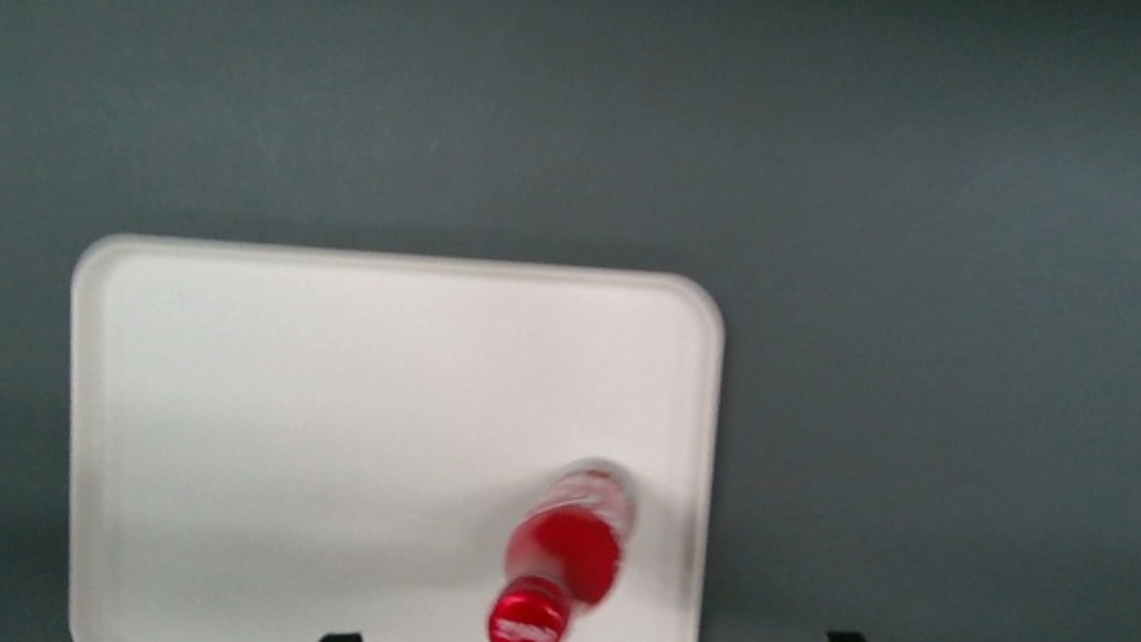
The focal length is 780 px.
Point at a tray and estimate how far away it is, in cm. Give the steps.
Pixel: (284, 443)
Opposite edges: (71, 463), (709, 509)
Size in the image = √((709 - 71)² + (509 - 463)²) = 640 px
True size ≈ 36.5 cm
Distance = focal length · true size / size in the image = 780 · 36.5 / 640 = 44.5 cm
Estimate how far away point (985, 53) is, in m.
0.399
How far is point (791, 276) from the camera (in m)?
0.415
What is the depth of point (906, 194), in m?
0.408
